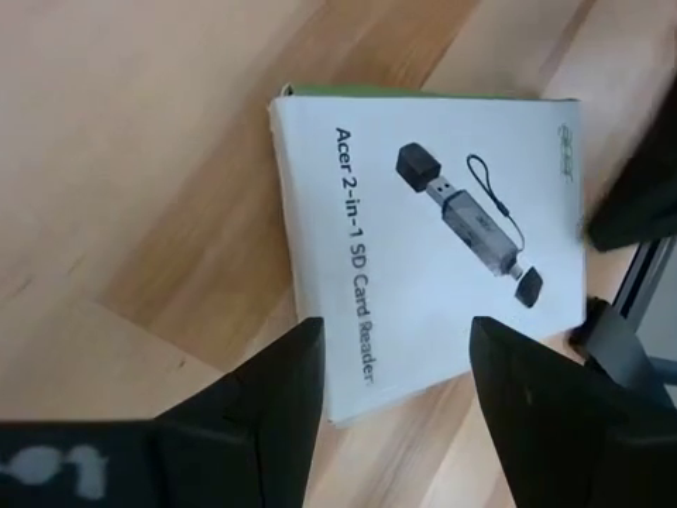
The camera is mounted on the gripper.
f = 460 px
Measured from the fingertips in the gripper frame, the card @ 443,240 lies 0.5 in to the right, 0.6 in up and 1.1 in forward.
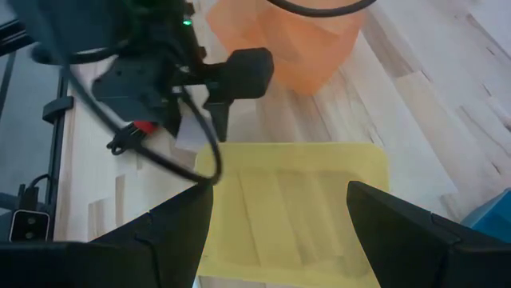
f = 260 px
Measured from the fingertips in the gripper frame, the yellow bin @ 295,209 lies 1.3 in to the right, 4.6 in down and 6.1 in forward.
